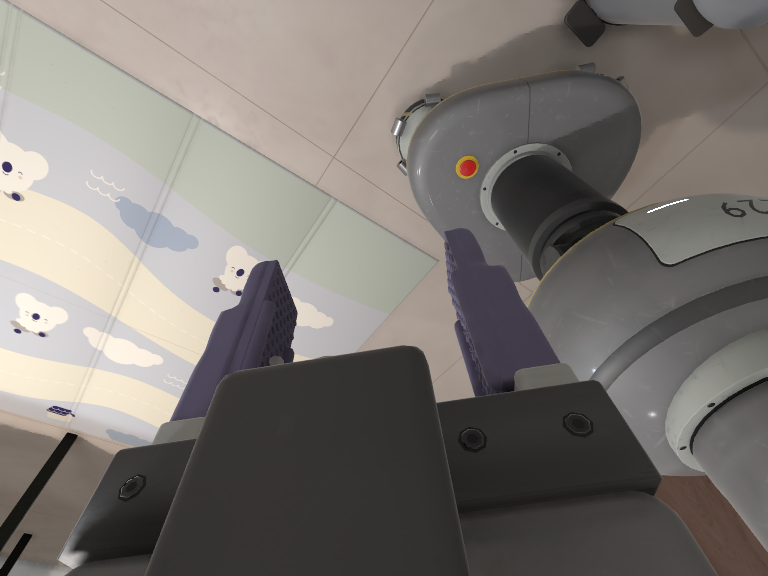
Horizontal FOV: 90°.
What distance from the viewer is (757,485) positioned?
27.2 cm

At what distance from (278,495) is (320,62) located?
40.63 inches

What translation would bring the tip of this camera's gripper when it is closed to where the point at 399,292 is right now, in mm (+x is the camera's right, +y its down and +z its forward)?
(59, 21, 1131)

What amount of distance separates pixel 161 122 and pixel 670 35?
1239mm

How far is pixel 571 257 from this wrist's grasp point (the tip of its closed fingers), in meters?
0.322

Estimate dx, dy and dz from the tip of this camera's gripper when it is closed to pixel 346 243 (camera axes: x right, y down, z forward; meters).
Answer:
(-0.107, -0.130, 1.015)

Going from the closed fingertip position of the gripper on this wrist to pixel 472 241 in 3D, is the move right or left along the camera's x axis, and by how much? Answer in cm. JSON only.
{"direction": "right", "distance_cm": 3.9}

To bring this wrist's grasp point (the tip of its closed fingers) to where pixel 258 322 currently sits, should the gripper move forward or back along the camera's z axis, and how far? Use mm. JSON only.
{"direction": "back", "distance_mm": 38}

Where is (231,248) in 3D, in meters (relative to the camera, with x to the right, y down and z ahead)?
(-0.460, -0.119, 1.163)

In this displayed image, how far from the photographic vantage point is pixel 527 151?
780 millimetres

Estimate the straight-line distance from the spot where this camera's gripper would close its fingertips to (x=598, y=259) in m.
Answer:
0.301

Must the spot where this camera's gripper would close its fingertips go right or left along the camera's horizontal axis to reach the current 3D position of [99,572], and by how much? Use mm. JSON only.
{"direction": "left", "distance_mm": 36}

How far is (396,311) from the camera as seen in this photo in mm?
1343

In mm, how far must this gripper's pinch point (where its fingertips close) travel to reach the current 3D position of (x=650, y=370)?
304

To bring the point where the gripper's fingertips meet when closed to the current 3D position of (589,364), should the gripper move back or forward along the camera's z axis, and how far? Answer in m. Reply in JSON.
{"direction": "forward", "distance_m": 0.203}

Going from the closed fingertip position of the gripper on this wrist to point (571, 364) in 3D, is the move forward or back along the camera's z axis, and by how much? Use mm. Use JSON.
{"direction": "forward", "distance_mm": 217}

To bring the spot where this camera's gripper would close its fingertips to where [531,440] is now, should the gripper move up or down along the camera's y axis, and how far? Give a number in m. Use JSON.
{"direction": "down", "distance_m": 0.031}

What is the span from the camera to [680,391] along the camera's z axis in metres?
0.326

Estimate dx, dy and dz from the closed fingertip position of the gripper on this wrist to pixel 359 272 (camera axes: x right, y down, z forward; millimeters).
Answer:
(-71, -44, 1078)

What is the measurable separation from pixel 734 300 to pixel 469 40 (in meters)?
0.832
